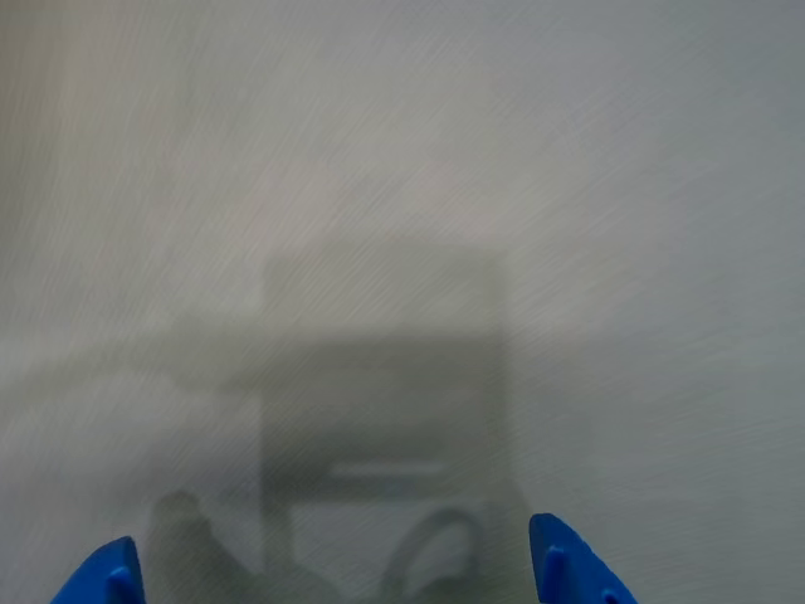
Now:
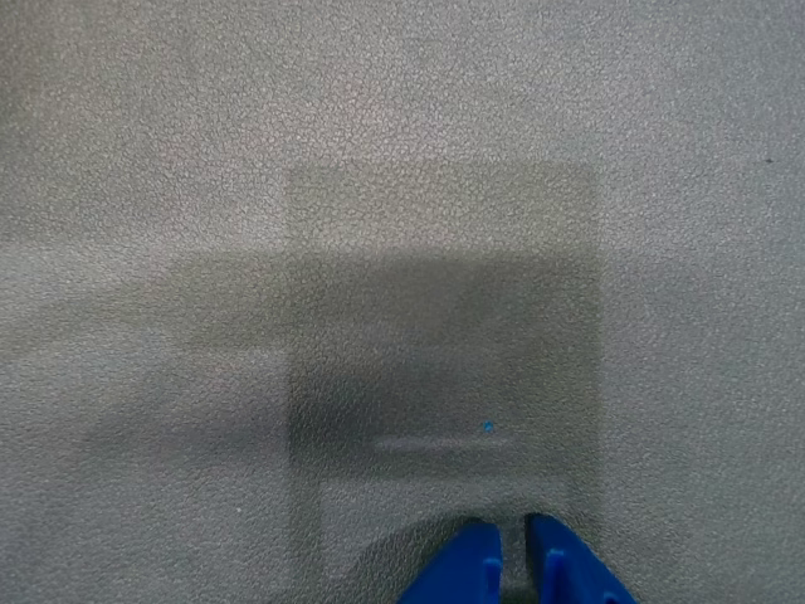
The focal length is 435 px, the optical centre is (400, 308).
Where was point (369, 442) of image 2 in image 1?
[325, 475]
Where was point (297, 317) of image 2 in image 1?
[271, 373]
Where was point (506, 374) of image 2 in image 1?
[435, 419]
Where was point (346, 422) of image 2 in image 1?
[307, 458]
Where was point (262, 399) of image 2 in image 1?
[240, 439]
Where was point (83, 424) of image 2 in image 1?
[93, 460]
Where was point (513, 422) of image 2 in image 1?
[441, 458]
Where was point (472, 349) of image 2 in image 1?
[408, 399]
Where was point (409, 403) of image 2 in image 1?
[358, 443]
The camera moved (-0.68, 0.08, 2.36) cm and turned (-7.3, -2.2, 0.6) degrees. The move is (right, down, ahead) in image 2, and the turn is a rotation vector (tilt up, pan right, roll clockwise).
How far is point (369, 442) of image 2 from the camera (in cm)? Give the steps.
Same point in image 1: (325, 475)
Lens distortion: small
Without the rotation = (325, 475) rotated by (7.3, 2.2, -0.6) degrees = (346, 414)
Shift in y = 414 − 442 = -28 px
Pixels from centre = 414 − 308 = 106 px
Depth = (focal length × move down − pixels from centre × move ahead) ÷ shift = (435 × 0.08 − 106 × 2.36) ÷ (-28) = (34.8 − 250.16) ÷ (-28) = -215.36 ÷ (-28) = 7.7 cm
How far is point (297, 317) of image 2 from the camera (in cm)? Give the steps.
Same point in image 1: (271, 373)
Lens distortion: small
Without the rotation = (271, 373) rotated by (7.3, 2.2, -0.6) degrees = (291, 318)
Shift in x = 291 − 297 = -6 px, too small to triangulate
Depth by eye ≈ 7.6 cm
